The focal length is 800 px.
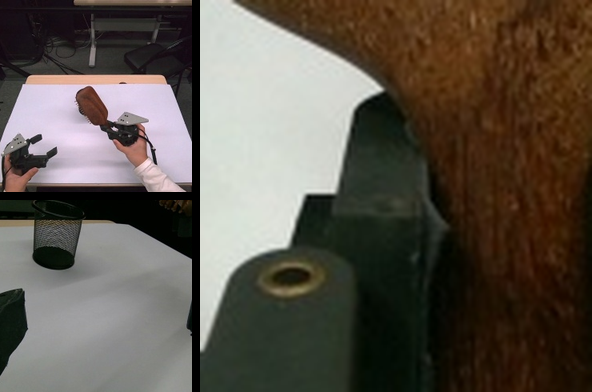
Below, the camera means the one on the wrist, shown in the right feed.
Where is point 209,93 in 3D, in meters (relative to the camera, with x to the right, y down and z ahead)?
(-0.079, -0.044, 0.340)

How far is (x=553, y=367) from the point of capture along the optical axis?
3.08 inches

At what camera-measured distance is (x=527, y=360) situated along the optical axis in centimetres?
7.8

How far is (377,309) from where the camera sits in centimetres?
7.3

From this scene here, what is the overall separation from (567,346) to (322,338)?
28 mm

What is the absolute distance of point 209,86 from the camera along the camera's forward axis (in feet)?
1.125

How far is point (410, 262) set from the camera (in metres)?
0.072

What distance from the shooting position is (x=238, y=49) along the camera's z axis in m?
0.361

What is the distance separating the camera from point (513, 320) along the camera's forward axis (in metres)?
0.080

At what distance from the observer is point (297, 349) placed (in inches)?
2.45

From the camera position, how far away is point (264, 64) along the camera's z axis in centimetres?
35.1

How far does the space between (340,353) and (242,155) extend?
0.258m

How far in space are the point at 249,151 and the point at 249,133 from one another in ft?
0.033

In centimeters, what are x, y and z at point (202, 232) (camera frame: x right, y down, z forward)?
(-6.8, 1.2, 28.7)

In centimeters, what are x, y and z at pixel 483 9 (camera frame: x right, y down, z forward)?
(0.8, -1.8, 7.4)
